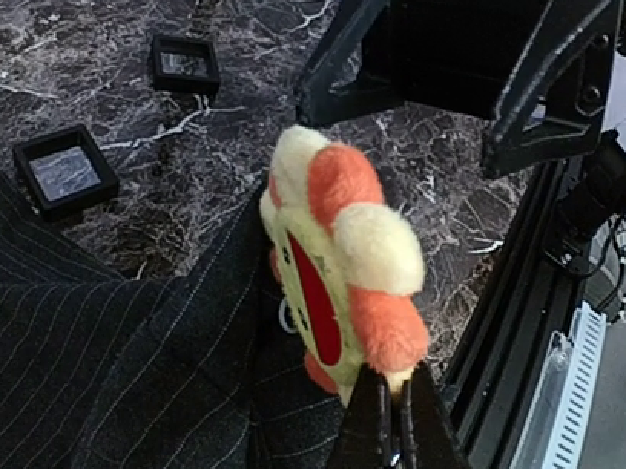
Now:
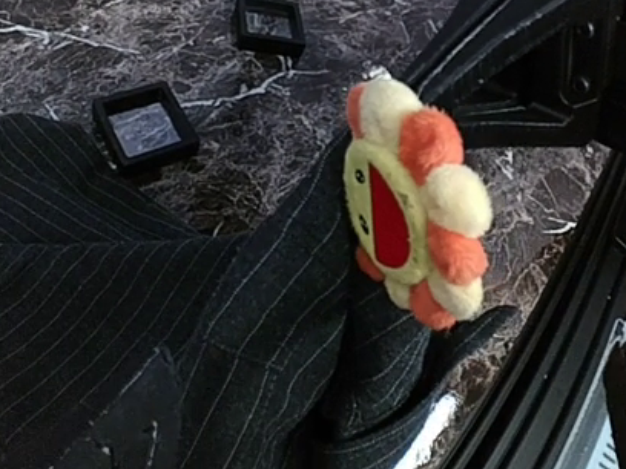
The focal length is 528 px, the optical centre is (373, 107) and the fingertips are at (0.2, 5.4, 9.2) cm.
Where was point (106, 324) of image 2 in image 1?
[29, 373]
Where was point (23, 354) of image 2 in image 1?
out of view
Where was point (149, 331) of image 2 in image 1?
[71, 381]
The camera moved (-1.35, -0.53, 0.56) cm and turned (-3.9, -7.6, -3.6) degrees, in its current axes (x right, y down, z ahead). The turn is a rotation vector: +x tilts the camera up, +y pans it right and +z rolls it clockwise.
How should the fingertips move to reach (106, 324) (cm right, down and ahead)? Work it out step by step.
Match in image 1: (29, 373)
Lens distortion: too large to triangulate
Depth ≈ 25.7 cm
Right of the camera ≈ -15.2 cm
Down from the camera ≈ 12.4 cm
From the fingertips = (right, down, depth) - fingertips = (-15.2, 12.4, 25.7) - (0.2, 5.4, 9.2) = (-15.4, 7.0, 16.5) cm
Between the fingers? no
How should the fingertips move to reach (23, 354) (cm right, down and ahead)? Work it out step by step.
Match in image 1: out of view, so can't triangulate
Depth ≈ 21.8 cm
Right of the camera ≈ -18.8 cm
Down from the camera ≈ 13.3 cm
From the fingertips = (right, down, depth) - fingertips = (-18.8, 13.3, 21.8) - (0.2, 5.4, 9.2) = (-19.0, 7.9, 12.6) cm
Between the fingers? no
